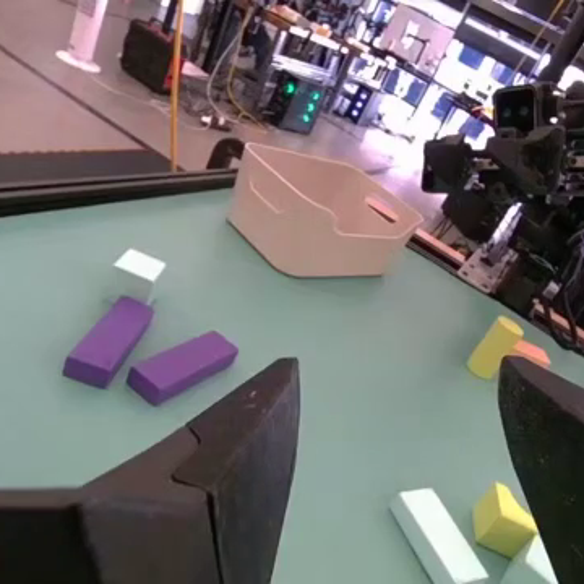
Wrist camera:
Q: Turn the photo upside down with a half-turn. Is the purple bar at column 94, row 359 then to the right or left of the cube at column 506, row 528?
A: Right
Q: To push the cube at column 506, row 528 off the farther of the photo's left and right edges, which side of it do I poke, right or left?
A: Right
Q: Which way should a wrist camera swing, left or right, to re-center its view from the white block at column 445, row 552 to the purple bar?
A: Left
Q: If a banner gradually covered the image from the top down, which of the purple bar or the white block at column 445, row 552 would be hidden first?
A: The purple bar
